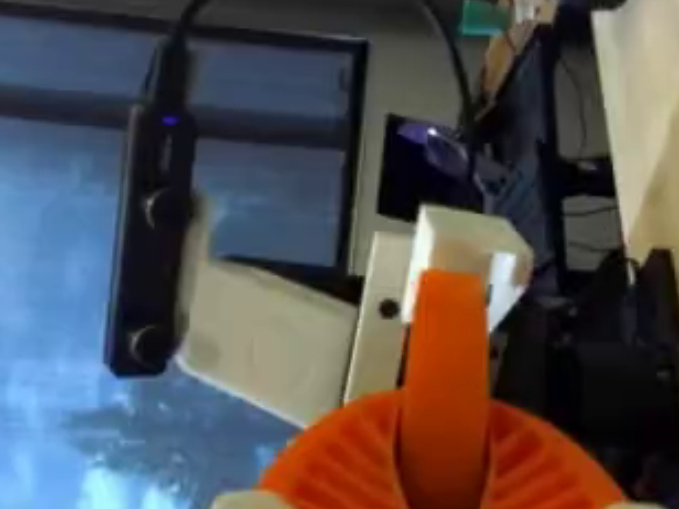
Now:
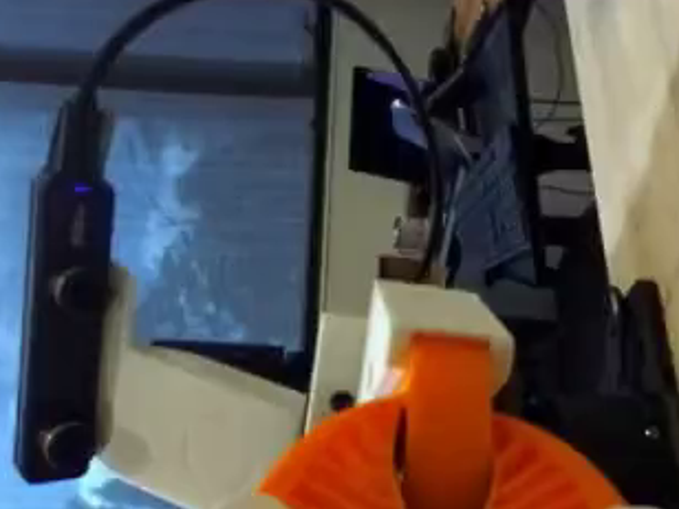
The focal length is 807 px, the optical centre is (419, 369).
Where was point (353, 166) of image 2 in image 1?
[381, 206]
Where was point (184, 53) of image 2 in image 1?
[224, 104]
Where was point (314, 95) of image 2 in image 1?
[346, 147]
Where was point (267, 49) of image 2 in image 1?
[303, 104]
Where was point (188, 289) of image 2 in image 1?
hidden
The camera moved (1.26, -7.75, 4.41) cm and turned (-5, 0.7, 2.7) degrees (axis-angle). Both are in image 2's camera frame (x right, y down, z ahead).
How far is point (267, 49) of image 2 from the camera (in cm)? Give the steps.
Same point in image 1: (303, 104)
Lens distortion: small
Corrected for the turn = (303, 104) rotated by (5, -0.7, -2.7) degrees = (274, 29)
Shift in y = 29 - 49 = -20 px
Pixels from centre = 29 - 369 = -340 px
Depth = (focal length * move down - pixels from centre * move ahead) / shift = (807 * (-7.75) - (-340) * 4.41) / (-20) = (-6254.25 - (-1499.4)) / (-20) = -4754.85 / (-20) = 237.7 cm
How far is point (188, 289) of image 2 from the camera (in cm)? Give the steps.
Same point in image 1: hidden, so can't triangulate
Depth by eye: about 216.3 cm
